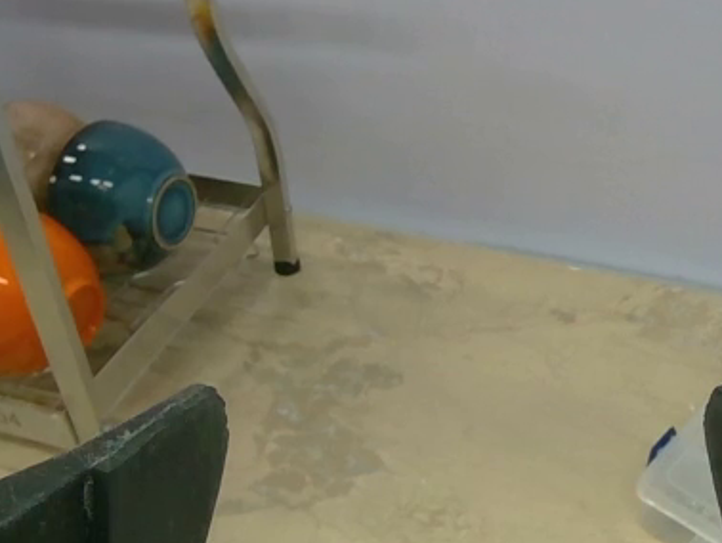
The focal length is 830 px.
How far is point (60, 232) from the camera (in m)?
0.56
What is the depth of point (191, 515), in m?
0.13
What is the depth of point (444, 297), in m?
0.71
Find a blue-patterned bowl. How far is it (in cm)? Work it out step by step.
Location: (123, 203)
Endpoints: (71, 140), (171, 248)
Size in pixels = sqrt((171 - 71)^2 + (248 - 140)^2) = 147 px
Real size: about 10.4 cm
Distance from the camera = focal length * real size / size in pixels = 830 * 10.4 / 147 = 58.7 cm
